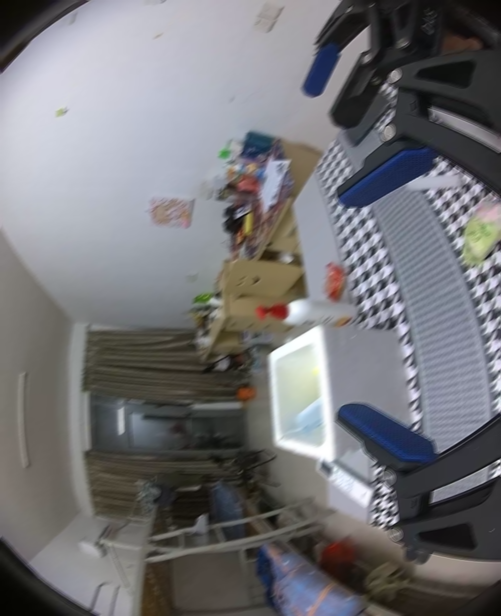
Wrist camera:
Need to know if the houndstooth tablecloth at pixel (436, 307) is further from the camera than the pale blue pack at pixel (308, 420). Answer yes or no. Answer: No
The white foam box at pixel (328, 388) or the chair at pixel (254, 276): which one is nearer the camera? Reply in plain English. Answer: Closer: the white foam box
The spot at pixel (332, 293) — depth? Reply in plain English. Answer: Roughly 51.6 centimetres from the viewpoint.
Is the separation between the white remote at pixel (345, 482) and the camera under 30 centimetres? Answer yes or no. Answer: No
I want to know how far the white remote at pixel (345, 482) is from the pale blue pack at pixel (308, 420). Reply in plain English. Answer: approx 19.7 centimetres
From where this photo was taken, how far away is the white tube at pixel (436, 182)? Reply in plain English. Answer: That's 25.9 centimetres.
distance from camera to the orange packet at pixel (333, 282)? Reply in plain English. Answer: 50.4 centimetres or so.
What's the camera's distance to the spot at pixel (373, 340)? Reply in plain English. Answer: Looks like 31.9 centimetres.
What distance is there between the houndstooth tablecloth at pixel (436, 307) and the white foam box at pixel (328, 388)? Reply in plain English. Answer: About 20.0 centimetres, straight-line.
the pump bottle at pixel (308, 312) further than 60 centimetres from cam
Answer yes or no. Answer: No
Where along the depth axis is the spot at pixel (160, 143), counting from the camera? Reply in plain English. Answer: It's roughly 102.3 centimetres from the lens.
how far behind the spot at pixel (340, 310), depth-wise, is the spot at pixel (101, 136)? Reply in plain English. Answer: Just about 40.6 centimetres.
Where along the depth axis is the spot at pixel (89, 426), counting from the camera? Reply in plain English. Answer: Estimated at 263.9 centimetres.
